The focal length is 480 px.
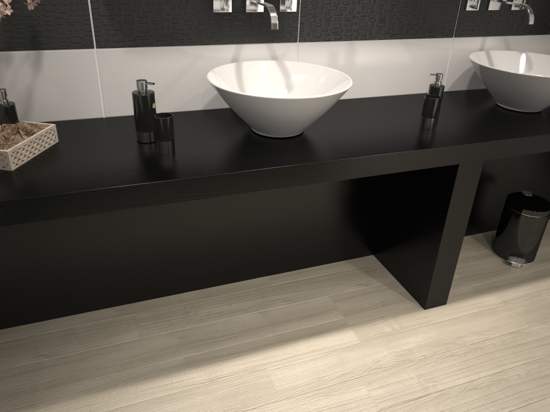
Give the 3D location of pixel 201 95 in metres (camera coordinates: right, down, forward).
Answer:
(-0.32, -0.41, 2.08)

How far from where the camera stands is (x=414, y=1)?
7.37 feet

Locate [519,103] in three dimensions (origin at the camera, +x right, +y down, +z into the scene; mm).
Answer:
(1137, -404, 2218)

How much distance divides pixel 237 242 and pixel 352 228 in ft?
2.07

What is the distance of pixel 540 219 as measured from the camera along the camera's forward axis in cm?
248

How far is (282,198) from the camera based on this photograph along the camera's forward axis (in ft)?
7.41

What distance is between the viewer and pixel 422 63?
2.41 m

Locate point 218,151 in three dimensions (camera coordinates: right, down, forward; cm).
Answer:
(-20, -14, 171)

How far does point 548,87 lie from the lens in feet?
6.79

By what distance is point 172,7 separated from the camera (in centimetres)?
188

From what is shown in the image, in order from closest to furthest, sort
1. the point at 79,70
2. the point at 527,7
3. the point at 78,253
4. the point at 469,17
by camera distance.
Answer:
the point at 79,70, the point at 78,253, the point at 527,7, the point at 469,17

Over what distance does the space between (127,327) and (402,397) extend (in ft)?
3.87

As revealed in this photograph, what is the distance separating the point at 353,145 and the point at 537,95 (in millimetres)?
966

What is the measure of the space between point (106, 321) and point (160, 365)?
379 mm

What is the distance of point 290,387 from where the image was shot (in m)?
1.83

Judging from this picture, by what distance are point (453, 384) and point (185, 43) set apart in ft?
5.72

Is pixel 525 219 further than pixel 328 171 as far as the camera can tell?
Yes

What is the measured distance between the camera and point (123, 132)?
72.4 inches

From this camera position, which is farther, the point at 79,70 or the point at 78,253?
the point at 78,253

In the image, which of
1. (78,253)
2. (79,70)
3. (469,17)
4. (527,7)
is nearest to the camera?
(79,70)

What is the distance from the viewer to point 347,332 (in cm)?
211

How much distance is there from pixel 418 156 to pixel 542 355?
3.44 feet

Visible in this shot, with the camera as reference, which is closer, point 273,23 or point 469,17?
point 273,23
